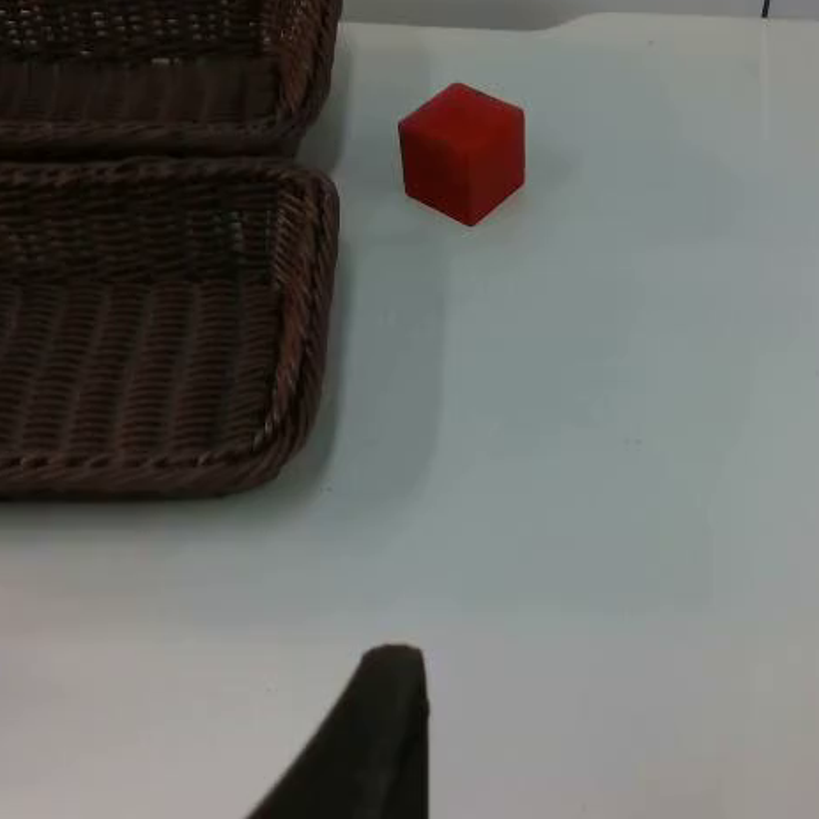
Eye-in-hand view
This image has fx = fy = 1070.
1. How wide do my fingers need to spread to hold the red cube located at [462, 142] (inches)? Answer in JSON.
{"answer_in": 3.0}
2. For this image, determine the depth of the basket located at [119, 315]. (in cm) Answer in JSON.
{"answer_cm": 53.7}
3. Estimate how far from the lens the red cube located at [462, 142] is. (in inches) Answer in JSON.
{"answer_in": 22.1}
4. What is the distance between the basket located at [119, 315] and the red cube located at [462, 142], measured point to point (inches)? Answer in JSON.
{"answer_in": 7.7}
